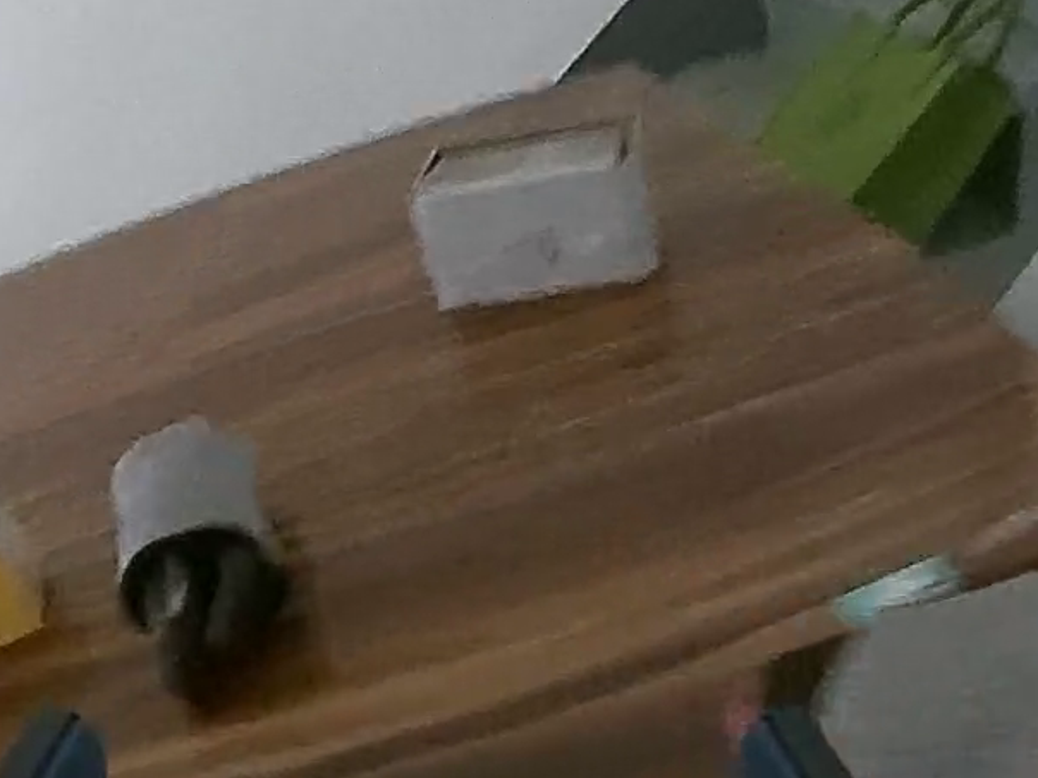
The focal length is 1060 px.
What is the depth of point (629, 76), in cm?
74.5
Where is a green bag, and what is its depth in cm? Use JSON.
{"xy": [891, 117], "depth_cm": 105.1}
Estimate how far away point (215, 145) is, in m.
1.913
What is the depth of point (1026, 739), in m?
0.128
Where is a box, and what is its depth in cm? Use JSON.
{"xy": [519, 218], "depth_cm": 47.3}
